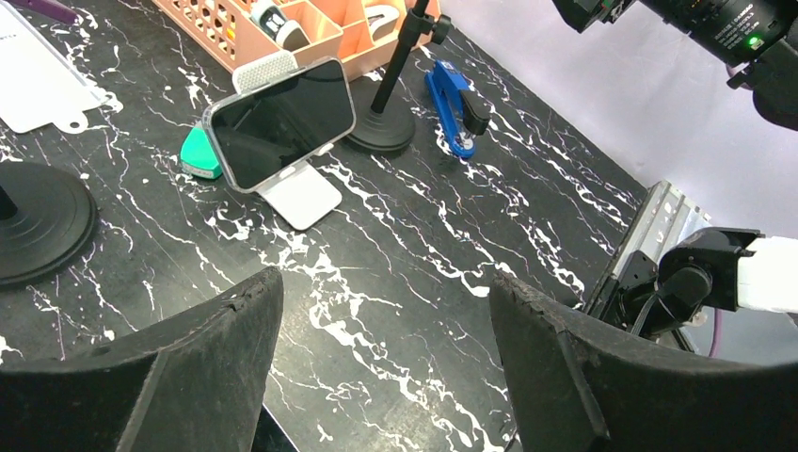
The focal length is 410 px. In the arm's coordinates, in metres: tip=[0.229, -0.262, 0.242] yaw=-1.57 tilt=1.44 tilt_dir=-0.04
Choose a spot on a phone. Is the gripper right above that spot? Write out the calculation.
Phone: at (278, 121)
Spot straight below the gripper: (293, 391)
Offset right in the image ~ -0.053 m
Offset up in the image ~ 0.199 m
Image right, in the arm's axes = (cos(yaw), sin(yaw)) = (cos(-1.57), sin(-1.57)) = (0.001, -1.000)
Image up, in the arm's axes = (-sin(yaw), cos(yaw)) = (1.000, 0.001)
Move = offset right * image right + offset up * image up = -0.053 * (0.001, -1.000) + 0.199 * (1.000, 0.001) = (0.199, 0.053) m
New position = tip + move = (0.229, -0.262) + (0.199, 0.053) = (0.428, -0.209) m
Distance to move = sqrt(0.199**2 + 0.053**2) = 0.206 m
Lined up (within 0.02 m)? 0.206 >= 0.02, so no
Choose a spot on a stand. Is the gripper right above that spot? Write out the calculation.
Stand: at (48, 207)
Spot straight below the gripper: (293, 391)
Offset right in the image ~ -0.216 m
Offset up in the image ~ 0.123 m
Image right, in the arm's axes = (cos(yaw), sin(yaw)) = (cos(-1.57), sin(-1.57)) = (0.001, -1.000)
Image up, in the arm's axes = (-sin(yaw), cos(yaw)) = (1.000, 0.001)
Move = offset right * image right + offset up * image up = -0.216 * (0.001, -1.000) + 0.123 * (1.000, 0.001) = (0.123, 0.216) m
New position = tip + move = (0.229, -0.262) + (0.123, 0.216) = (0.352, -0.046) m
Distance to move = sqrt(0.123**2 + 0.216**2) = 0.249 m
Lined up (within 0.02 m)? 0.249 >= 0.02, so no
